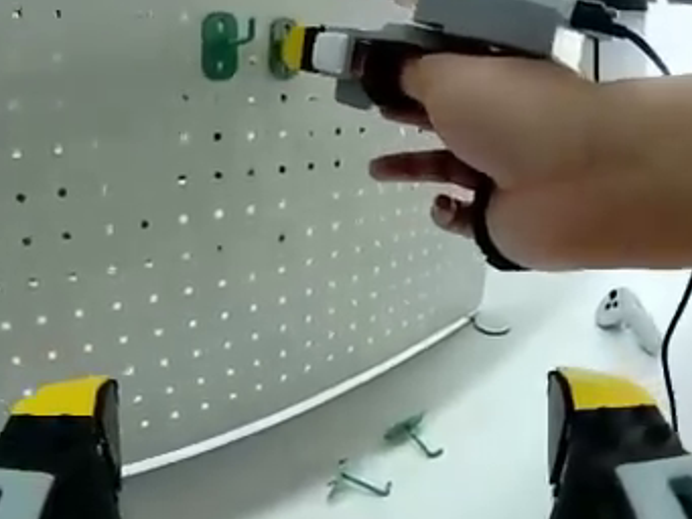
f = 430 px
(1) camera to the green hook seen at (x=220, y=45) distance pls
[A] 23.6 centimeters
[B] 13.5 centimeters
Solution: [A]
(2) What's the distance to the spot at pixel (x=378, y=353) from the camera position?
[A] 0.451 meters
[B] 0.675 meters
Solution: [A]
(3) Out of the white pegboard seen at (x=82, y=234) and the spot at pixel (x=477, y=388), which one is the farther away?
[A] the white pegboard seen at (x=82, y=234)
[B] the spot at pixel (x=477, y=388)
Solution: [B]
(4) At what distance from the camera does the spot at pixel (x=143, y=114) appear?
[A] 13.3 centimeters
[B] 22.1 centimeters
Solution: [B]
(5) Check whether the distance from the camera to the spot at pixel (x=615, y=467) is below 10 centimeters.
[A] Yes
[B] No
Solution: [A]
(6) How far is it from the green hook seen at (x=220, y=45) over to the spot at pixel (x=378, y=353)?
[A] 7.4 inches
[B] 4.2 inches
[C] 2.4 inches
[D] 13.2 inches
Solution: [D]
